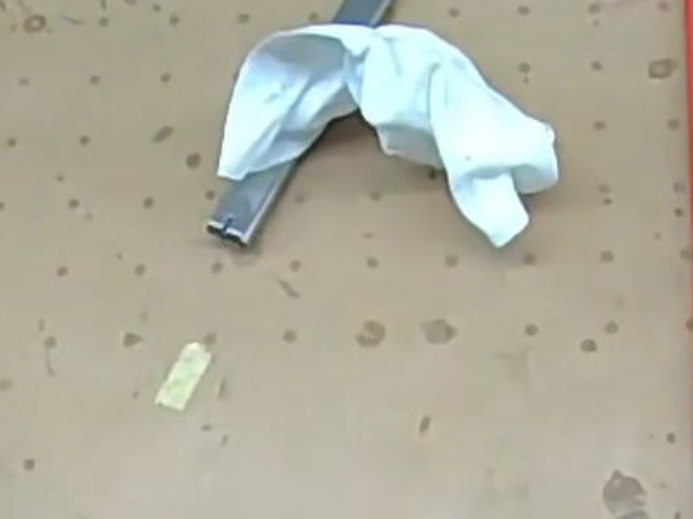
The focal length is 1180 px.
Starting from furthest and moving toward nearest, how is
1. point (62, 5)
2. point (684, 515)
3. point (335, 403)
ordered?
1. point (62, 5)
2. point (335, 403)
3. point (684, 515)

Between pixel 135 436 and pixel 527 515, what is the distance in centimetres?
9.6

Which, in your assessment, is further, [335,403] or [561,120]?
[561,120]

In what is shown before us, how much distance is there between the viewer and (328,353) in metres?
0.30

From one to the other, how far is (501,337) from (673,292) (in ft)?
0.15

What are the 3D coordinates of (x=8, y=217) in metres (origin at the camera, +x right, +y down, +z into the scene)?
(-0.088, -0.011, 0.329)

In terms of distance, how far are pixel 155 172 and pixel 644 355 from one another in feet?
0.46

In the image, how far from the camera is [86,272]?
1.039ft

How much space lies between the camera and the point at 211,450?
0.953ft

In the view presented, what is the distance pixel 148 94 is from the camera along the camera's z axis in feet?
1.12

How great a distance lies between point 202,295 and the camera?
310 mm

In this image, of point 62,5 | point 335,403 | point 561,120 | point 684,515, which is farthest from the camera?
point 62,5

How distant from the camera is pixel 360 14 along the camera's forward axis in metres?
0.34

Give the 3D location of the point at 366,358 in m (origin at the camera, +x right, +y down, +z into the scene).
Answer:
(0.005, 0.024, 0.294)

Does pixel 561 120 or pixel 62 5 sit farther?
pixel 62 5

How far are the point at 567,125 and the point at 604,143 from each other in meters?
0.01

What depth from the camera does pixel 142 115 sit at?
33.8 cm

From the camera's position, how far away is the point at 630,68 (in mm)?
323

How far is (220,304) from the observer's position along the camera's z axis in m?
0.31

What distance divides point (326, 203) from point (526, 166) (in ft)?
0.19

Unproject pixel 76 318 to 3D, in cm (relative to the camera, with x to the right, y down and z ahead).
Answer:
(-6.7, 1.5, 31.1)

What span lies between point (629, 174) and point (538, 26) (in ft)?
0.18

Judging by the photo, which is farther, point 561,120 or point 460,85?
point 561,120
